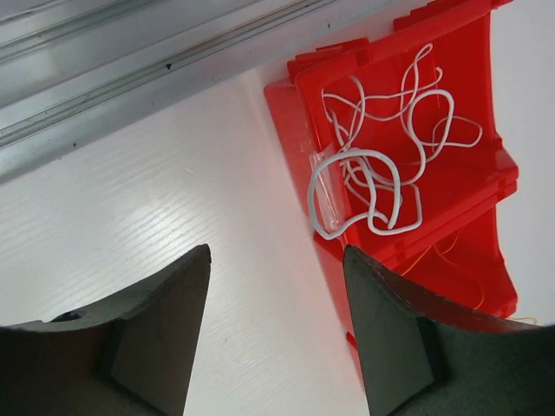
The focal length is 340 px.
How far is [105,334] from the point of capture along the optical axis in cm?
6.3

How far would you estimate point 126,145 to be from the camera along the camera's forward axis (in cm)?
20.2

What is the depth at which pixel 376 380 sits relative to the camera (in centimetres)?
10.2

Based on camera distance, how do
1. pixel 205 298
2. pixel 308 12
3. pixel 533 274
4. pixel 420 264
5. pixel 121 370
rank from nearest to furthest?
pixel 121 370
pixel 205 298
pixel 308 12
pixel 420 264
pixel 533 274

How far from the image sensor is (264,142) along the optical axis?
0.773 ft

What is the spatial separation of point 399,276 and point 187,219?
162mm

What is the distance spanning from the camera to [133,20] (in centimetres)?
19.7

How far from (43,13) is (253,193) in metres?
0.157

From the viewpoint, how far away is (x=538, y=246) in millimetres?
415

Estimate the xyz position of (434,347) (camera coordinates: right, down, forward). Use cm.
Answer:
(2.9, 2.5, 6.4)

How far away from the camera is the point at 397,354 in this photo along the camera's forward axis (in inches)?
3.28

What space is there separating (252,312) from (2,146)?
0.199 meters

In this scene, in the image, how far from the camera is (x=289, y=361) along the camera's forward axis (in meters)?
0.311

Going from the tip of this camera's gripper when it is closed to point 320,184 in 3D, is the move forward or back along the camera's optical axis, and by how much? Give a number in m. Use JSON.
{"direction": "forward", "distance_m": 0.024}

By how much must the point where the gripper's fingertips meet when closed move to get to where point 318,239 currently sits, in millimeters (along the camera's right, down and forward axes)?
(32, 3, 119)

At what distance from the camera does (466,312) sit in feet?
0.256

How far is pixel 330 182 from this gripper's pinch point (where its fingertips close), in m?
0.048

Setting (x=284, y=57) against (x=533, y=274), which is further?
(x=533, y=274)

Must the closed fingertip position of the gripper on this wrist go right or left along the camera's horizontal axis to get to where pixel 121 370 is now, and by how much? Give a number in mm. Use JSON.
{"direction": "left", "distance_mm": 31}

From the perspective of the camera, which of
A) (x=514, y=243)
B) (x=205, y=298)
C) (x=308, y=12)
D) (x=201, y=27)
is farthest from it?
(x=514, y=243)

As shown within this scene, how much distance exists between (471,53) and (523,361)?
0.858 ft

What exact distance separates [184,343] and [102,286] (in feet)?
0.462

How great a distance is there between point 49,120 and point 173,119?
6.8 centimetres

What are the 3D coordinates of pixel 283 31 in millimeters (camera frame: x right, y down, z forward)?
(2, -124, 230)

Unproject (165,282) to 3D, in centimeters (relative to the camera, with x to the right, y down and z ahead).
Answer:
(-3.4, 2.0, 9.9)

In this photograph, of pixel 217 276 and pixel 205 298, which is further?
pixel 217 276

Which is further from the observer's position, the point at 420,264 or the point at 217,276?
the point at 420,264
